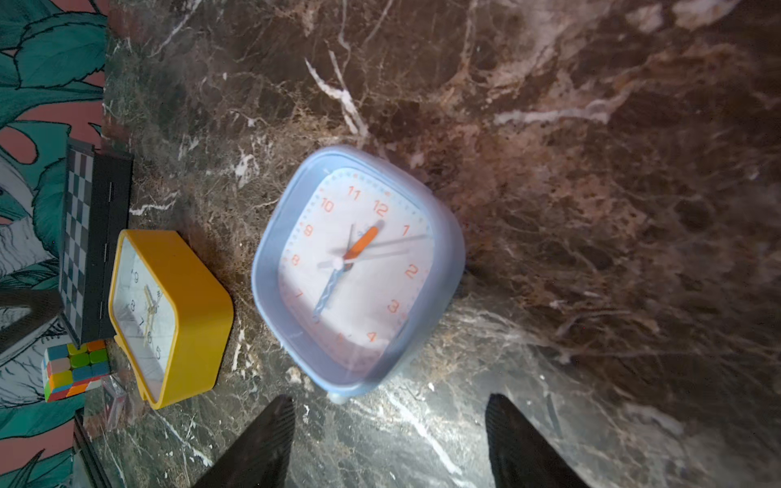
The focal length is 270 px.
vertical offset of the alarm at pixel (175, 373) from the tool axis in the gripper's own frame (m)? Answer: Shift 0.089 m down.
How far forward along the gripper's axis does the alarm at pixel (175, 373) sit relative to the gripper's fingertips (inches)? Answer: Roughly 3.5 in ahead of the tips.
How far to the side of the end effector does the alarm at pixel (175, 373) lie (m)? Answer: Approximately 0.168 m left.
